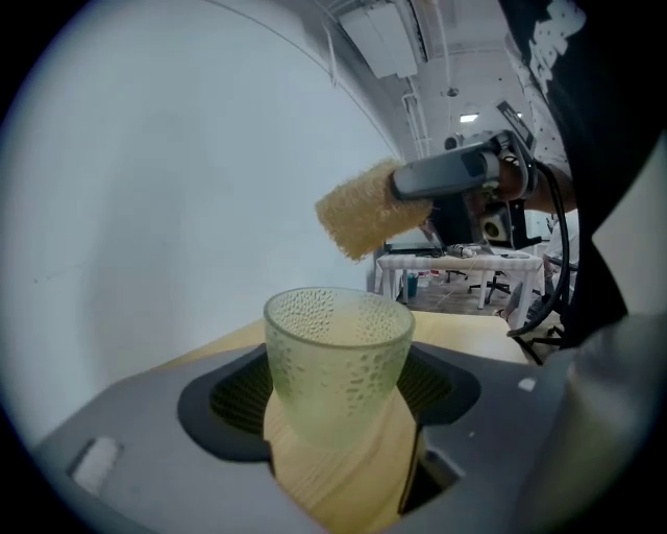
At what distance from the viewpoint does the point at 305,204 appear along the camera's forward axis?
0.62m

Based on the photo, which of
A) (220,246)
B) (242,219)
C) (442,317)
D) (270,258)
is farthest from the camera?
(270,258)

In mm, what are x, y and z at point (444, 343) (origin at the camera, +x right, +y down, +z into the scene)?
(213, 149, 244)

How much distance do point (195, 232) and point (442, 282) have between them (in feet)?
9.59

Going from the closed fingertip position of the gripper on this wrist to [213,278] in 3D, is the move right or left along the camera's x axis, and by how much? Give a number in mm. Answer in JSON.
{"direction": "left", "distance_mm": 321}

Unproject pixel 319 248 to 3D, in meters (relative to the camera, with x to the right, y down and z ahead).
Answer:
(-0.061, -0.076, 0.696)

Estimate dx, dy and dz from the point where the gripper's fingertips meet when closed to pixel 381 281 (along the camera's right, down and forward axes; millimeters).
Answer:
(323, 51, 918)

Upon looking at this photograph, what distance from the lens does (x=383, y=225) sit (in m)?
0.11

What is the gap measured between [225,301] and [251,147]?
48.7 cm

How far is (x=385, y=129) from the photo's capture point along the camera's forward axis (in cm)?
177.4

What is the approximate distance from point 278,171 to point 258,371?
23.71 inches

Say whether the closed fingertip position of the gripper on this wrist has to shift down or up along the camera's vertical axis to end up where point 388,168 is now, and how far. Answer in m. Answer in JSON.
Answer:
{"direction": "up", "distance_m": 0.122}

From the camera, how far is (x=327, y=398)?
0.261 feet

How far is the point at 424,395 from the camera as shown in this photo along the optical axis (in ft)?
0.26

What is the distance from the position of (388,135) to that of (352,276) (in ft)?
7.72

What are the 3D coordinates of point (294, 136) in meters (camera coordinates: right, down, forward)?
(-0.163, -0.550, 0.543)

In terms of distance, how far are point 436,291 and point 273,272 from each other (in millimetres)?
2321

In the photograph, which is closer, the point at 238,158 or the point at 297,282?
the point at 238,158

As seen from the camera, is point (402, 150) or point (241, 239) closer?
point (241, 239)

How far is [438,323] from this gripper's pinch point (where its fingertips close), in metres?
0.31

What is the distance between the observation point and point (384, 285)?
1.03m

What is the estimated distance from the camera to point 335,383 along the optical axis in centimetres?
7.6

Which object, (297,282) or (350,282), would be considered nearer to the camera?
(297,282)

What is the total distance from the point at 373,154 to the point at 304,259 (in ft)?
4.45

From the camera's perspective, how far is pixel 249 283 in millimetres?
439

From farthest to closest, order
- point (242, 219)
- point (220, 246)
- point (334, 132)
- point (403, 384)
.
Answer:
point (334, 132), point (242, 219), point (220, 246), point (403, 384)

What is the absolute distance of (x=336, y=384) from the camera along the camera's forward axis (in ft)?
0.25
